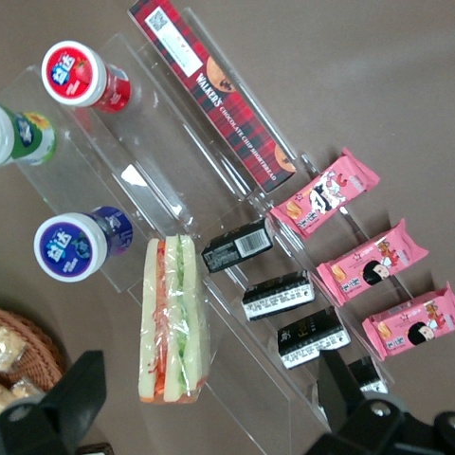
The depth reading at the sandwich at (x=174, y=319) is 306 millimeters.
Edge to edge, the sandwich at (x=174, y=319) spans 55 millimeters.
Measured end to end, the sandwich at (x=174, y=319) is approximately 149 millimeters.
